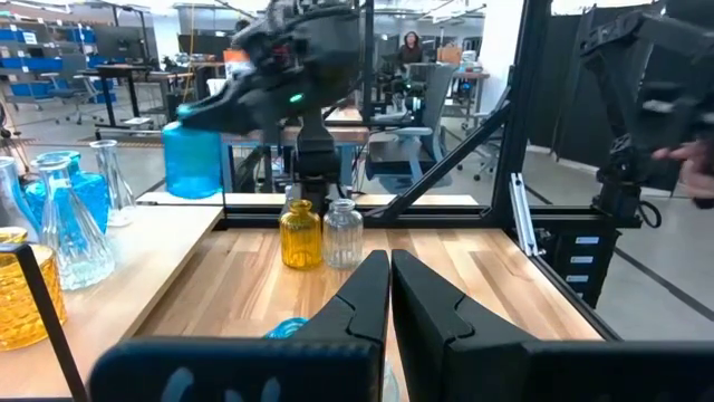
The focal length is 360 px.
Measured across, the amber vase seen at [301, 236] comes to 6.1 cm.
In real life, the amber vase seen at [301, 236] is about 10.3 cm long.
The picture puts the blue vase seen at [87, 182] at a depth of 48.2 cm.
